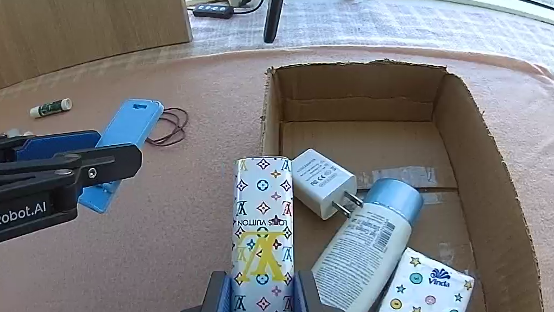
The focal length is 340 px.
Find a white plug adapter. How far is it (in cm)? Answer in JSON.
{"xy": [322, 182], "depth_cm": 23.3}
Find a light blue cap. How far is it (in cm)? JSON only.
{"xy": [397, 198], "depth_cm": 22.2}
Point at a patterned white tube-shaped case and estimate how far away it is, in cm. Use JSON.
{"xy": [262, 247], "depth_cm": 12.0}
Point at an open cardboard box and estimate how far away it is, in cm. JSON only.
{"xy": [526, 253], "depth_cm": 16.0}
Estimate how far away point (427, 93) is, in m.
0.272
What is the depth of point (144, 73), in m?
0.401
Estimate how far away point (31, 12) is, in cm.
37.9
